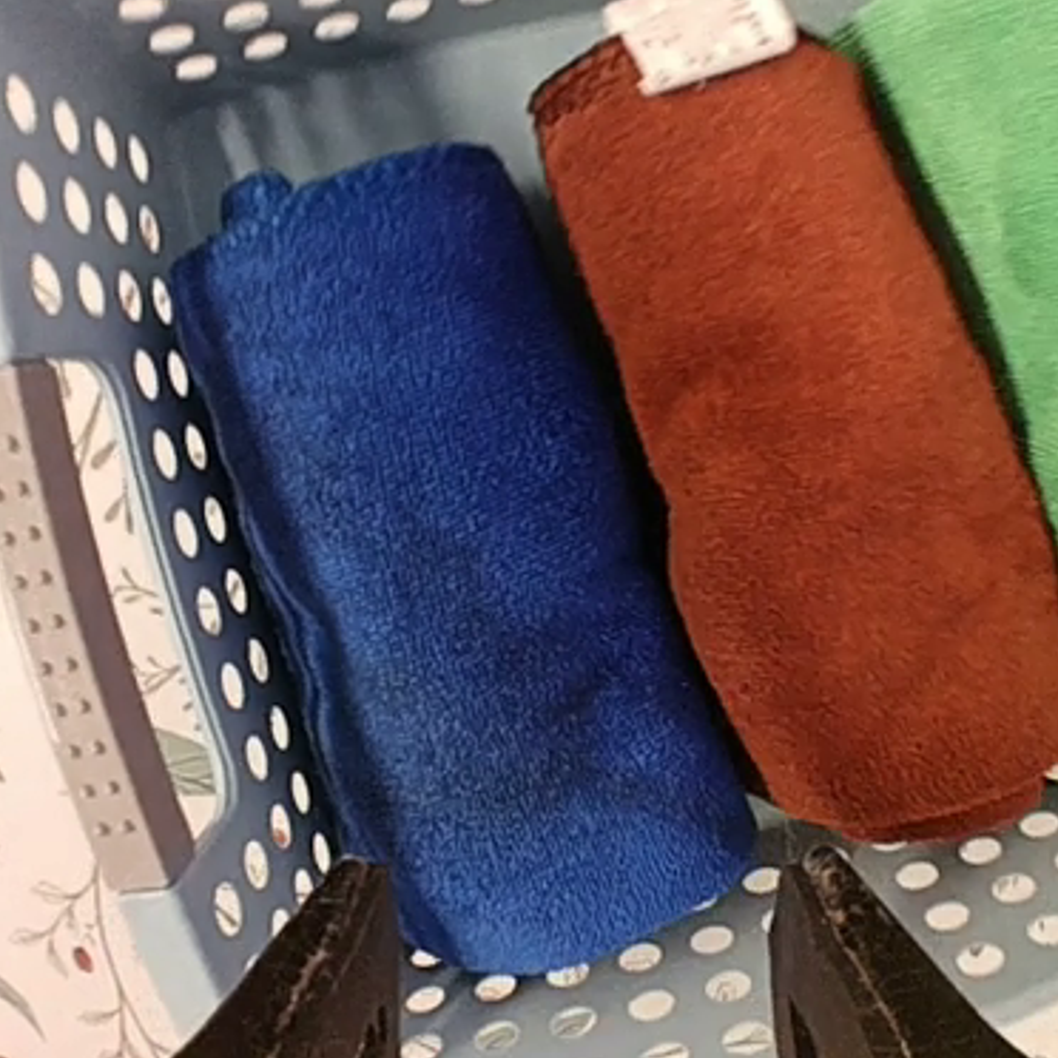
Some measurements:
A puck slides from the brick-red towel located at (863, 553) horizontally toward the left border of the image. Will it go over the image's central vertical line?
yes
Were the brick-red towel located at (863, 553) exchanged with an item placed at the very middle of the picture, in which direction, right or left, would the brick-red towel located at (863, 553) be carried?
left
